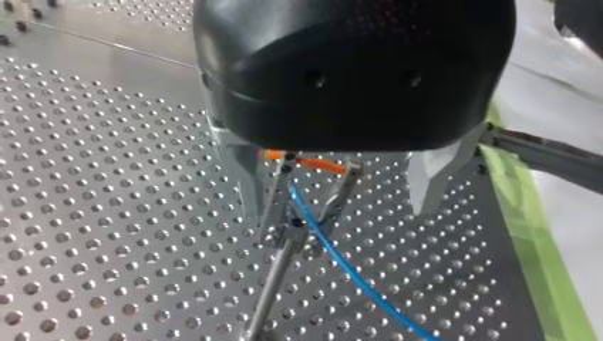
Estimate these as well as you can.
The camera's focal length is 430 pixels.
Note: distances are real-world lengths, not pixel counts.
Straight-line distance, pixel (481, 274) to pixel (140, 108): 33.9 cm.
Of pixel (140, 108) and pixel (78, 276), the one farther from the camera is pixel (140, 108).
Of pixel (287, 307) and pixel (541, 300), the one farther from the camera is pixel (541, 300).
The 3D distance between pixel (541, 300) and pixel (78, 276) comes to 36.0 cm.
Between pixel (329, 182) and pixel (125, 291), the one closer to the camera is pixel (125, 291).
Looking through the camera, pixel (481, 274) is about 37.1 cm away.
